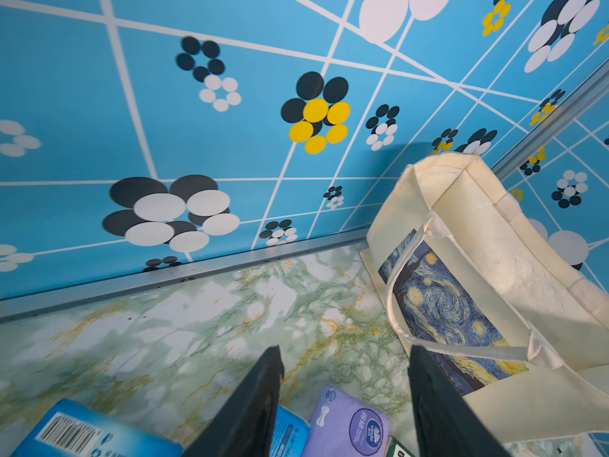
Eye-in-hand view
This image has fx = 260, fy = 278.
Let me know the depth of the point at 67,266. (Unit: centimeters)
Depth: 39.5 centimeters.
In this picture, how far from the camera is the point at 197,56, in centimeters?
Estimated at 23.2 centimeters.
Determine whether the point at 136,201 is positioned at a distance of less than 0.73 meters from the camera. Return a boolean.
true
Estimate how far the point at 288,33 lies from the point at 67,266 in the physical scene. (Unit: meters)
Close to 0.401 meters.
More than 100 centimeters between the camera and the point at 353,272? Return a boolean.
false
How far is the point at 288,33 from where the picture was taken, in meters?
0.236 meters.
